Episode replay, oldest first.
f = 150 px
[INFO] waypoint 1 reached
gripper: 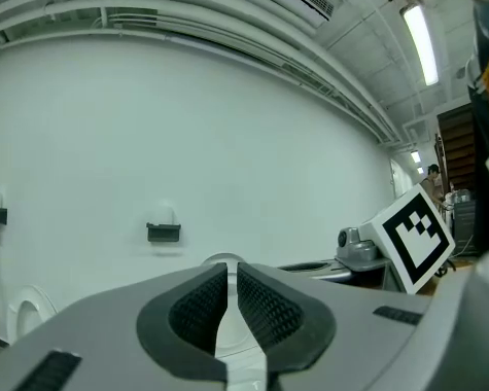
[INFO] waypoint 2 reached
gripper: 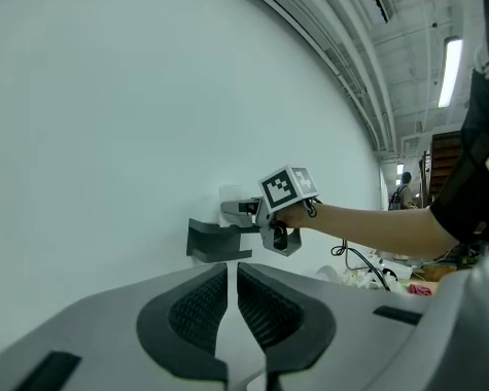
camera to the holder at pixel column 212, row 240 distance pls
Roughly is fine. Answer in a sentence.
The distance between the lens and the holder at pixel column 212, row 240 is 0.41 meters.

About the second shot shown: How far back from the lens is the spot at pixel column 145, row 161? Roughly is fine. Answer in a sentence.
The spot at pixel column 145, row 161 has a depth from the camera of 0.31 meters.

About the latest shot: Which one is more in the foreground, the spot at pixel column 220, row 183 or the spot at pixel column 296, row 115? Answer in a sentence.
Of the spot at pixel column 220, row 183 and the spot at pixel column 296, row 115, the shallower in depth is the spot at pixel column 220, row 183.

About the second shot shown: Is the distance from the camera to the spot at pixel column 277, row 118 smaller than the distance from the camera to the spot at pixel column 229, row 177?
no

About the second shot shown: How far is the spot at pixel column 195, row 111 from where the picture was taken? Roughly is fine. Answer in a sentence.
From where the picture was taken, the spot at pixel column 195, row 111 is about 0.39 meters away.

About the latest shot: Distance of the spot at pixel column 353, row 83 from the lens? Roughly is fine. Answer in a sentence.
The spot at pixel column 353, row 83 lies at roughly 1.37 meters from the camera.

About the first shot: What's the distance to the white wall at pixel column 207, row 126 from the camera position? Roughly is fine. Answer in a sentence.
The distance from the camera to the white wall at pixel column 207, row 126 is 0.96 meters.

